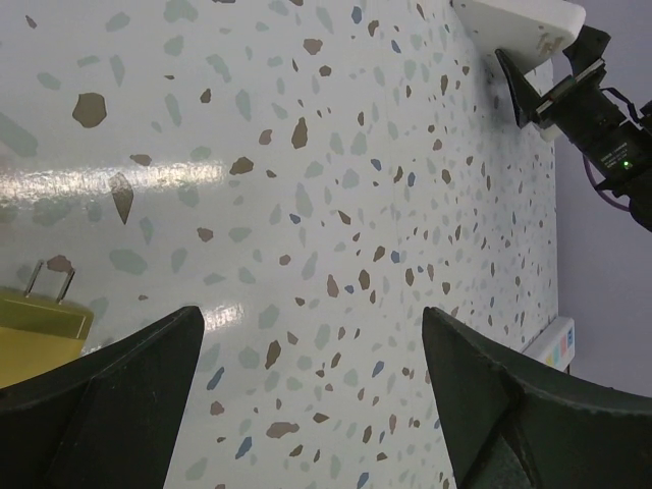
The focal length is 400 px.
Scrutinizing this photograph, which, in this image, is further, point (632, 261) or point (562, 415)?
point (632, 261)

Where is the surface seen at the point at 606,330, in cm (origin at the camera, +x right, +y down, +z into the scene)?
(52.8, 16.0, 75.7)

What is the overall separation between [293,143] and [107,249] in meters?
0.147

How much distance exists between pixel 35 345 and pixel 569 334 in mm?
807

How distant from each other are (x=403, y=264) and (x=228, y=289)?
19.7 centimetres

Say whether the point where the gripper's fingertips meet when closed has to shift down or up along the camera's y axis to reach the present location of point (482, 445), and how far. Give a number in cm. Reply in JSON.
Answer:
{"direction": "down", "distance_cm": 2.1}

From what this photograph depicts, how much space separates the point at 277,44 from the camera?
279mm

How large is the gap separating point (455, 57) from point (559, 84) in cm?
12.0

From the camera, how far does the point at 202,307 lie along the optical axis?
0.247m

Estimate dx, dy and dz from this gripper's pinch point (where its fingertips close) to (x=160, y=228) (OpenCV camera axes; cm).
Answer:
(-9.0, -3.5, 7.9)

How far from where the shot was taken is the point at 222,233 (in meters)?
0.255

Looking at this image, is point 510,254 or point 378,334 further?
point 510,254

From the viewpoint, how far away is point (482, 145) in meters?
0.514

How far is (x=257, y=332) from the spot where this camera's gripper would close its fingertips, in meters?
0.140

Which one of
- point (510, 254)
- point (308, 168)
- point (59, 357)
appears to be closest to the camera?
point (59, 357)

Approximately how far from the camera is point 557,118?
1.554ft

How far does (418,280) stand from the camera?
418 millimetres

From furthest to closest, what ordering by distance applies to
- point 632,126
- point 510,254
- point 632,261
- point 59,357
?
point 632,261 > point 510,254 > point 632,126 > point 59,357

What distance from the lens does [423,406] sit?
1.422 ft

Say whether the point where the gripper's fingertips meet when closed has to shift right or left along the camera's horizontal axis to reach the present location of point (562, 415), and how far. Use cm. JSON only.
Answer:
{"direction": "right", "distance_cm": 4.3}

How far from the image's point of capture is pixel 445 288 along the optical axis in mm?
460

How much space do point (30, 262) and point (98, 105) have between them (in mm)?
85

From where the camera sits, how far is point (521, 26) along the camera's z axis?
44.3 cm

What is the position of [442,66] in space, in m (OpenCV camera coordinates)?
(0.122, -0.201, 0.437)

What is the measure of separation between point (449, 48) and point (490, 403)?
456 millimetres

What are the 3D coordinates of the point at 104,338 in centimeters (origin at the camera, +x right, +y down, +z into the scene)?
(-12.0, 4.8, 20.8)

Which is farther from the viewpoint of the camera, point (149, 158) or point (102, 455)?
point (149, 158)
